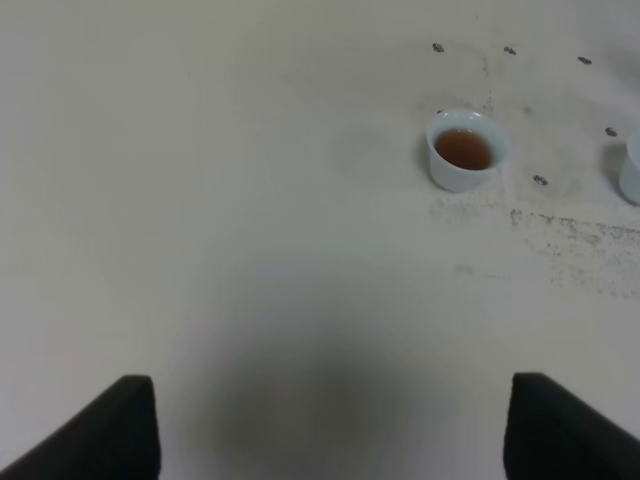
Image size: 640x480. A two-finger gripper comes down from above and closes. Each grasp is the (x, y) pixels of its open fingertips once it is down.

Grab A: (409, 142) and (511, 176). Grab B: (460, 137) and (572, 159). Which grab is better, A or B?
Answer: A

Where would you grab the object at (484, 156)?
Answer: [[405, 144], [511, 186]]

